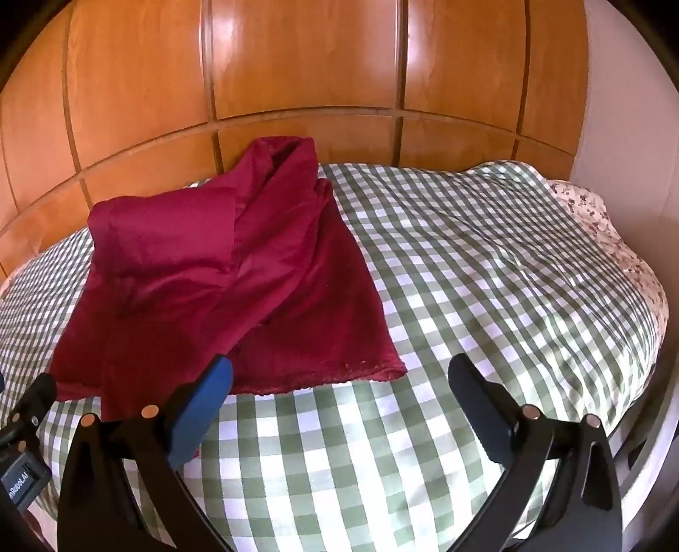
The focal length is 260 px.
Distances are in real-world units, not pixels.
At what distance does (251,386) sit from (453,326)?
0.589 ft

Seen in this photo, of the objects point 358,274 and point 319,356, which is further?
point 358,274

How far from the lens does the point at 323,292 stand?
247 millimetres

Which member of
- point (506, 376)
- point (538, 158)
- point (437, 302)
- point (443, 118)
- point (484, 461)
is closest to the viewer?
point (484, 461)

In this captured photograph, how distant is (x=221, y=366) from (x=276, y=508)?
10.6cm

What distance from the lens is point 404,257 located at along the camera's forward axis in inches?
11.56

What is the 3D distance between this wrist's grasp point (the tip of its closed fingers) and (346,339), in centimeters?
7.8

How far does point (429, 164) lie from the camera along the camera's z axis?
1.888 ft

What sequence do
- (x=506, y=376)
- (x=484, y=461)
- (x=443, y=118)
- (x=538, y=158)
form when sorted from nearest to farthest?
1. (x=484, y=461)
2. (x=506, y=376)
3. (x=443, y=118)
4. (x=538, y=158)

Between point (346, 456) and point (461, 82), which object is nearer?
point (346, 456)

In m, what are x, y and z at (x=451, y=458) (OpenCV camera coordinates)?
(0.077, 0.117, 0.139)

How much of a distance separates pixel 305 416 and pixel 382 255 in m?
0.194

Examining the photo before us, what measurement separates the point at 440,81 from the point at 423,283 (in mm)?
503

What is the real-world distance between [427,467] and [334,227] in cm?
27.0

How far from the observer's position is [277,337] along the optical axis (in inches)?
8.20

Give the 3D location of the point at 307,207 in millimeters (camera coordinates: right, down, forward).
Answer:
(-40, -100, 325)

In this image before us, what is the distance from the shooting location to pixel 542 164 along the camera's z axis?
60.1 centimetres

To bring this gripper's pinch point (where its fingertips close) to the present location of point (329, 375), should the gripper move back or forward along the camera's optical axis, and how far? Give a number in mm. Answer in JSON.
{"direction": "forward", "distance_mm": 55}

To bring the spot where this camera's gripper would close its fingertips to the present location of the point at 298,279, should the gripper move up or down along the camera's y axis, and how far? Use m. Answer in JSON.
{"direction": "up", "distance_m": 0.043}

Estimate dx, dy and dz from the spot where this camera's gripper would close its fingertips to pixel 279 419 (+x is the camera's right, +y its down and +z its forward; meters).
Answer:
(-0.042, 0.056, 0.035)

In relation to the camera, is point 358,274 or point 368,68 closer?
point 358,274

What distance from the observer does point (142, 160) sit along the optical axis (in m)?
0.414

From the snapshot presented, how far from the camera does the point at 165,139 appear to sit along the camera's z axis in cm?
40.5

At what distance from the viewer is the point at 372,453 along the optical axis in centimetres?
14.7

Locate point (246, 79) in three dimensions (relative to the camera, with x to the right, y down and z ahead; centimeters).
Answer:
(-17.8, -40.1, 36.9)

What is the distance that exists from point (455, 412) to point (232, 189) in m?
0.269

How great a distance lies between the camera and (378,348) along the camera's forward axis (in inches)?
7.63
